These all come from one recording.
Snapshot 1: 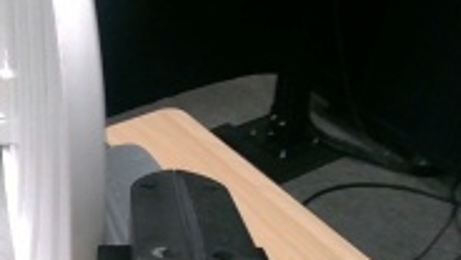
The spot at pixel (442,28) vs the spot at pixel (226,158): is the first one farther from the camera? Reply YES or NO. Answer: YES
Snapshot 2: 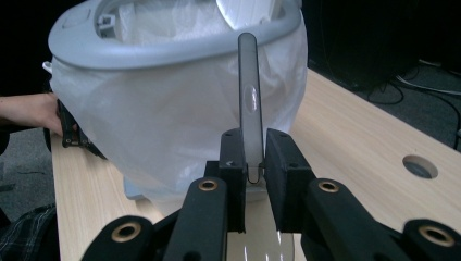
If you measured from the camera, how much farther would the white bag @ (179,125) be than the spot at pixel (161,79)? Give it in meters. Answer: 0.03 metres
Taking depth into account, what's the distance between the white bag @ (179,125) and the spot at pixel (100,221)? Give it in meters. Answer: 0.24 metres
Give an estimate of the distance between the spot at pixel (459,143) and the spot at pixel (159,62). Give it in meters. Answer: 1.72 metres
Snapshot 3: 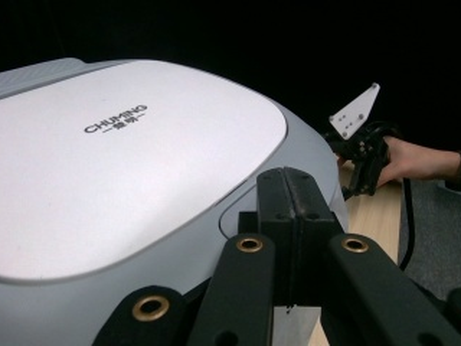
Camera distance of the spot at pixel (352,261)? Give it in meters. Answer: 0.07 metres
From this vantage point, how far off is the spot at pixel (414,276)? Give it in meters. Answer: 1.11 metres
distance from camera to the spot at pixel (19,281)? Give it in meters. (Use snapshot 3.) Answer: 0.11 metres
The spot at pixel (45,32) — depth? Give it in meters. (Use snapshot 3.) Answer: 1.08 metres
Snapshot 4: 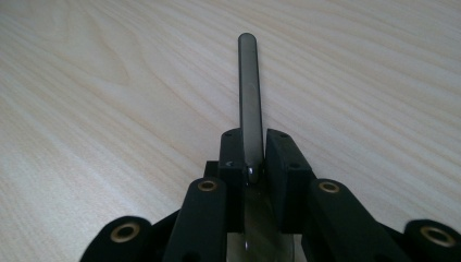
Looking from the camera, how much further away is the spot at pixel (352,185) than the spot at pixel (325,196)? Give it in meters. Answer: 0.05 metres
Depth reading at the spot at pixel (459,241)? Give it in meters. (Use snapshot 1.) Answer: 1.51 metres
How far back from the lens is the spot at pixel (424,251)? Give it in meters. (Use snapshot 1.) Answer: 1.47 metres
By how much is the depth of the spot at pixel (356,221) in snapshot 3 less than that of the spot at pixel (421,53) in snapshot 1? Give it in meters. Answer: 1.10 metres
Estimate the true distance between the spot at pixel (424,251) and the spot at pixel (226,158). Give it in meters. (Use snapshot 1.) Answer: 1.01 metres
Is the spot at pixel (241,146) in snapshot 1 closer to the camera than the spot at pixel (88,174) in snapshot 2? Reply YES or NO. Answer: NO
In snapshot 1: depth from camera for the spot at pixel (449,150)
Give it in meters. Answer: 1.62 metres
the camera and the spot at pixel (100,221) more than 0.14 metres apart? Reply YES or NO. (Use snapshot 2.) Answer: YES
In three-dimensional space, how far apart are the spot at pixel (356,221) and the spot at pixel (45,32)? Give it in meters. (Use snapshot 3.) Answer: 1.15 metres
